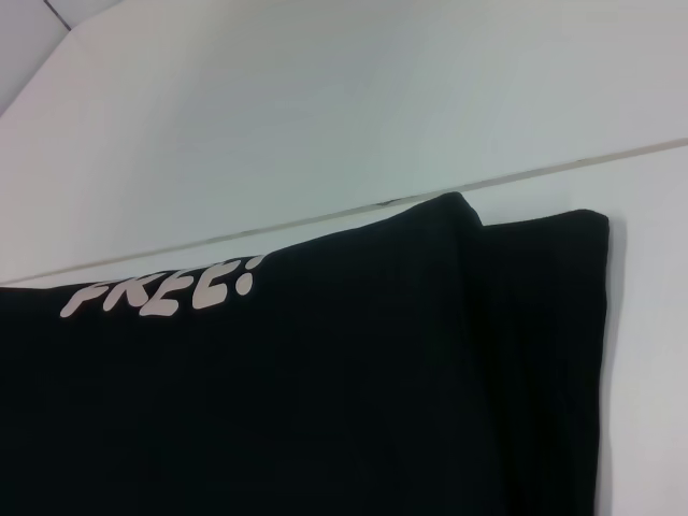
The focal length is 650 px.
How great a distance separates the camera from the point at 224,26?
0.763m

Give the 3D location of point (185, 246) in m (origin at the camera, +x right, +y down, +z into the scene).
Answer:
(-0.125, -0.010, 0.493)

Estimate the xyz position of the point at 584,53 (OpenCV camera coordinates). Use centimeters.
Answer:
(14.7, -13.0, 41.3)

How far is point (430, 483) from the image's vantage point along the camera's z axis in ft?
0.876

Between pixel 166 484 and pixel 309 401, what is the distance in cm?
8.7

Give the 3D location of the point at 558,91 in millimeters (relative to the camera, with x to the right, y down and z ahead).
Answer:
(127, -103, 400)

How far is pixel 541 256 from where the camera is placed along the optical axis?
31.2 cm

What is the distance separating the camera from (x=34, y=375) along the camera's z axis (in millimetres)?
450

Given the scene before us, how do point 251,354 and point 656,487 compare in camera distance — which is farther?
point 251,354

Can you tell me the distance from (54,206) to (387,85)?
0.372 meters

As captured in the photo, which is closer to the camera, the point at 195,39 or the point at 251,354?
the point at 251,354

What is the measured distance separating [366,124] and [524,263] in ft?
0.689

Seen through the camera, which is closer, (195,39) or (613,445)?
(613,445)

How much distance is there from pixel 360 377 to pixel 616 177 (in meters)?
0.165

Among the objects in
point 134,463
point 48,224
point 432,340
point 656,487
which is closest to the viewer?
point 656,487

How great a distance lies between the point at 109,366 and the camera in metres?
0.414

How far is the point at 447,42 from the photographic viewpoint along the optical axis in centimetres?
50.2

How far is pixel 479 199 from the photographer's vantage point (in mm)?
372

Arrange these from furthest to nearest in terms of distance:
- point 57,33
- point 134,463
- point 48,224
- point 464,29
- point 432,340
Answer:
point 57,33, point 48,224, point 464,29, point 134,463, point 432,340

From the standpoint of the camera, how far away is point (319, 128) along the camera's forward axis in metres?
0.511

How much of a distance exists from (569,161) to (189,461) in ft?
0.844

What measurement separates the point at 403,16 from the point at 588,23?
180 mm

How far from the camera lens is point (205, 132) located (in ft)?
1.985
